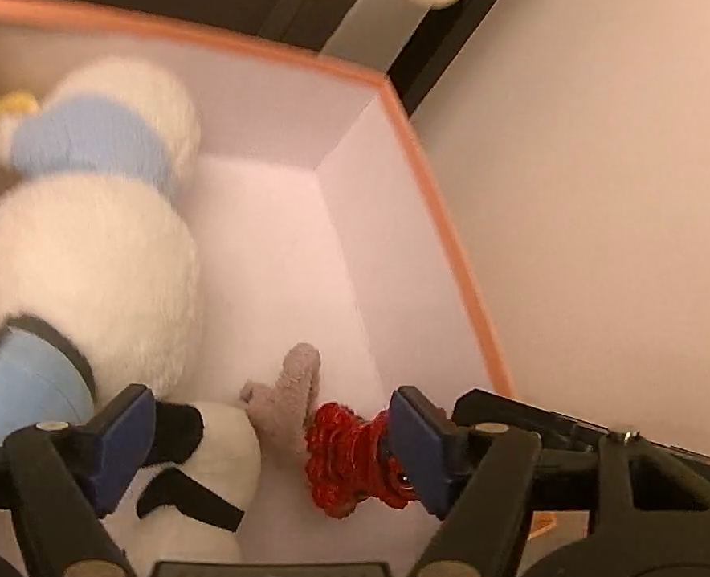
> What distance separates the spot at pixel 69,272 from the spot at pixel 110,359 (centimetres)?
4.2 centimetres
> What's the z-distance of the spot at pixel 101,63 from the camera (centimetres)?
32.5 centimetres
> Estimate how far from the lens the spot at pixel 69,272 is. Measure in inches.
9.4 inches
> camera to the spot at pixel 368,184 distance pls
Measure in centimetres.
47.2 centimetres
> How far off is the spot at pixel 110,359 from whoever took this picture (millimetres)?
240 millimetres
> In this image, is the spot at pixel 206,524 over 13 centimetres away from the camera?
yes
